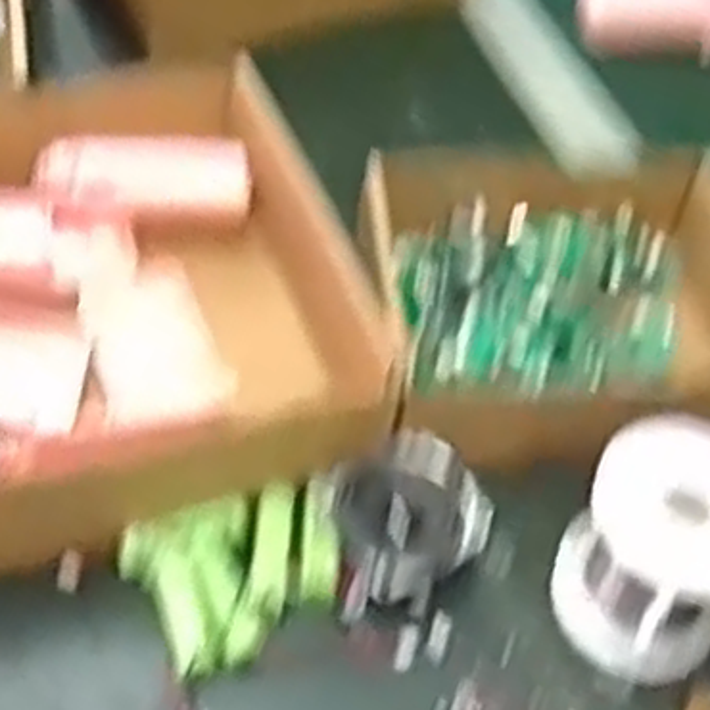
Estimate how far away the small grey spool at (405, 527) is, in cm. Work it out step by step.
Edge pixels: (346, 560), (472, 473)
Actual size ≈ 6.0 cm
Size in pixels = √((472 − 346)² + (560 − 473)²) = 153 px
Focal length ≈ 1320 px
Distance = focal length × actual size / size in pixels = 1320 × 6.0 / 153 = 51.8 cm
